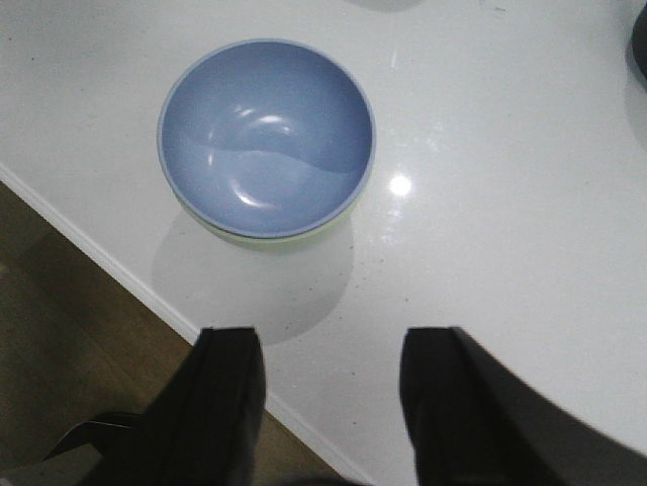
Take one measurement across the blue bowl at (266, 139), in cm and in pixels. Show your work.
Physical size ≈ 13.4 cm
Edge pixels: (158, 139), (373, 139)
Size in the image = 373 - 158 = 215 px
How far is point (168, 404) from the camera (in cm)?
8.9
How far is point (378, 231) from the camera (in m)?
0.363
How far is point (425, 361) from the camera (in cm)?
10.1
